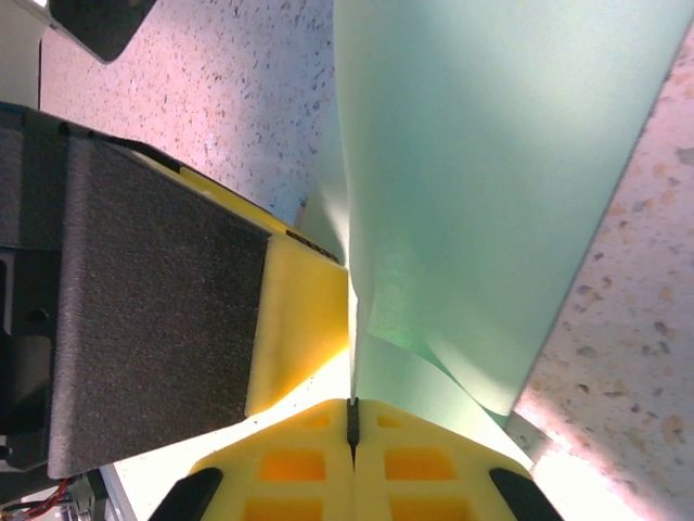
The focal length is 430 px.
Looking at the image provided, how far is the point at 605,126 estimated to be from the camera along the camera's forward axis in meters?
0.088

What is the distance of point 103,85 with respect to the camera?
33.3cm

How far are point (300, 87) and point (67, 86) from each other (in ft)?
1.259

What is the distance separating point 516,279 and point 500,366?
0.88 inches

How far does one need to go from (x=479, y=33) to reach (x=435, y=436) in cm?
9.6

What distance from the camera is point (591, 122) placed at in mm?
89

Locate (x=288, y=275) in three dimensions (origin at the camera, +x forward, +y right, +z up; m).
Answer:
(0.081, -0.011, -0.002)

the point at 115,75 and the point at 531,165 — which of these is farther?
the point at 115,75

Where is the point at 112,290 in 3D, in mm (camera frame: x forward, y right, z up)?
(71, -40, -4)

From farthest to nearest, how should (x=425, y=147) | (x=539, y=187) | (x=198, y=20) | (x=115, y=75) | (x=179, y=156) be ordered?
(x=115, y=75) > (x=179, y=156) > (x=198, y=20) > (x=425, y=147) > (x=539, y=187)

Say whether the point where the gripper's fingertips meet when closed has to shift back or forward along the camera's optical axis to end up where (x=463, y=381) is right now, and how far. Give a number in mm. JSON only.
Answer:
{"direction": "forward", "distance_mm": 20}

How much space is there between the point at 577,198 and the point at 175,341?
0.087m

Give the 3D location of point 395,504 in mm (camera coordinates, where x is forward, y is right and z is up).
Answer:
(56, 6, -32)

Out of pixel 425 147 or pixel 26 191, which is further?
pixel 425 147

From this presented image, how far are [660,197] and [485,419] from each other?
65 millimetres

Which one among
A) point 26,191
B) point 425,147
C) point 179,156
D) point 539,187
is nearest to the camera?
point 26,191

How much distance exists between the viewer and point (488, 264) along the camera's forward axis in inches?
4.18

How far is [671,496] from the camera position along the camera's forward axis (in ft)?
0.270

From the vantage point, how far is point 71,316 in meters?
0.070

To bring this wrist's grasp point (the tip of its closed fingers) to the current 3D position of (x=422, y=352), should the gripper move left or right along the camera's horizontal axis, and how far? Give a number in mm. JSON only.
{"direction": "right", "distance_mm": 20}

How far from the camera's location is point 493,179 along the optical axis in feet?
0.342

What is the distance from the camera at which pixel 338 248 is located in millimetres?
147

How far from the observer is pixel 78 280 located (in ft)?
0.226

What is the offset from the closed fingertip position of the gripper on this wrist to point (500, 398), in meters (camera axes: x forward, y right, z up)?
(0.013, 0.037, 0.001)

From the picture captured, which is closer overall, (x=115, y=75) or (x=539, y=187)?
(x=539, y=187)

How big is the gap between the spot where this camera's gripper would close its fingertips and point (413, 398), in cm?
3.7
